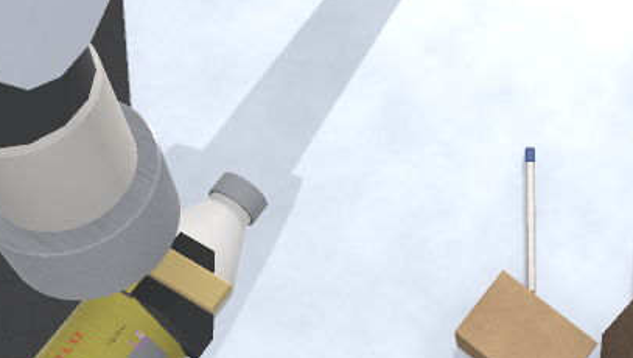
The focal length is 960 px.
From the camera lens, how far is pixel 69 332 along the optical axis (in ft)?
1.594

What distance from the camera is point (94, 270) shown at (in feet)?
1.258

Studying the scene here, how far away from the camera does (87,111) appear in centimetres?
32.9

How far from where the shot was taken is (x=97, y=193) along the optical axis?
14.16 inches

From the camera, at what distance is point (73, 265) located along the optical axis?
0.377 metres
